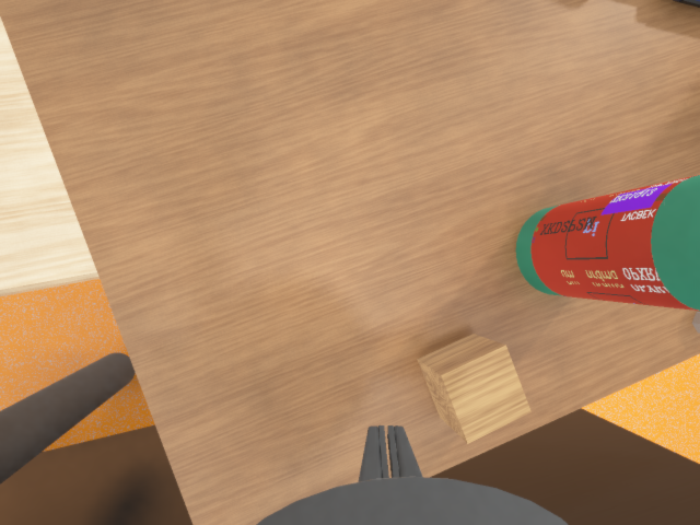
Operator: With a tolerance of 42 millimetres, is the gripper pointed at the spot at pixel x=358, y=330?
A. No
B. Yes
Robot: B. Yes
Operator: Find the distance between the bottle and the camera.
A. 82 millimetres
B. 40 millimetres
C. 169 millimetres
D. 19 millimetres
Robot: C. 169 millimetres
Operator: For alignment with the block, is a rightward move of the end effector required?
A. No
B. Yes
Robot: B. Yes
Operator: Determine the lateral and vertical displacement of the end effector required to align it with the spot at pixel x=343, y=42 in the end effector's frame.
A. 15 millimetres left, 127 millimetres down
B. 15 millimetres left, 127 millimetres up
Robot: B. 15 millimetres left, 127 millimetres up
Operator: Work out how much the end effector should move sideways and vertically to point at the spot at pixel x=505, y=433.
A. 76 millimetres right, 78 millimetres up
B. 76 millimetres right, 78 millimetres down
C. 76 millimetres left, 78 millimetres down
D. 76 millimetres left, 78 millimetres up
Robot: B. 76 millimetres right, 78 millimetres down
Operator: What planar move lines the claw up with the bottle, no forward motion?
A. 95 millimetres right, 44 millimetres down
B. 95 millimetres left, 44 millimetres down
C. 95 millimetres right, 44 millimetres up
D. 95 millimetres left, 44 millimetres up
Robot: C. 95 millimetres right, 44 millimetres up
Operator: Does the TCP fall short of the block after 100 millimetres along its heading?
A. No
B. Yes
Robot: A. No
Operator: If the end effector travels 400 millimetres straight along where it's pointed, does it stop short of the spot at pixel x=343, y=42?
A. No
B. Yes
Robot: A. No
